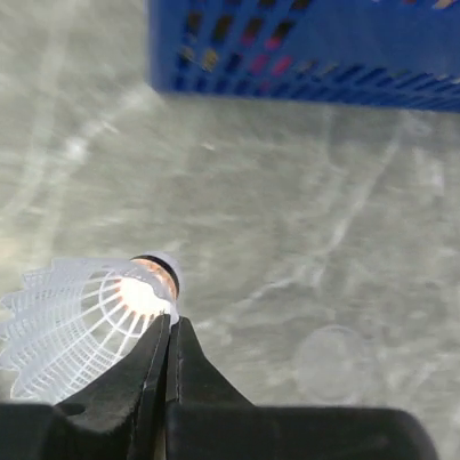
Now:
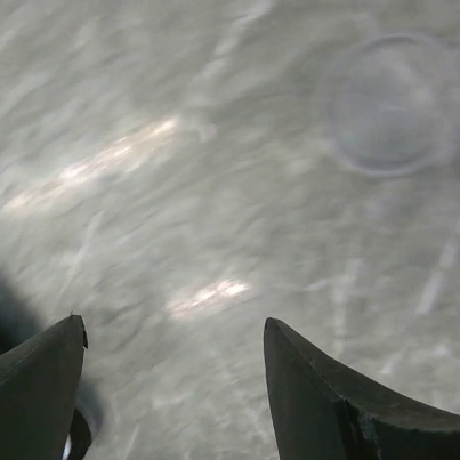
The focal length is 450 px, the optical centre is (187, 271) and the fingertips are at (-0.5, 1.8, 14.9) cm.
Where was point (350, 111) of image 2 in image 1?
[310, 359]
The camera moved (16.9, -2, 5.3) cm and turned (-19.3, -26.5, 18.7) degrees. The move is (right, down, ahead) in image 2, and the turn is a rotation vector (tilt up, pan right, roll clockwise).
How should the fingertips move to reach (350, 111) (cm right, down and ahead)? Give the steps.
Same point in image 1: (310, 359)
Lens distortion: small
With the camera's turn undone = (310, 359) rotated by (19.3, 26.5, -18.7) degrees = (592, 109)
Disparity in x = 592 - 350 = 242 px
Pixels from centre = 592 - 187 = 405 px
Depth = (focal length * move right - pixels from centre * move ahead) / disparity = (450 * 16.9 - 405 * 5.3) / 242 = (7605 - 2146.5) / 242 = 5458.5 / 242 = 22.6 cm
Right of the camera = (x - centre x) * depth / focal length = (350 - 187) * 22.6 / 450 = 8.2 cm
Down from the camera = (y - centre y) * depth / focal length = (111 - 271) * 22.6 / 450 = -8.0 cm
From the fingertips = (right, down, depth) - fingertips = (8.2, -8.0, 22.6) - (-0.5, 1.8, 14.9) = (8.7, -9.8, 7.7) cm
Is that point where the fingertips would close? no
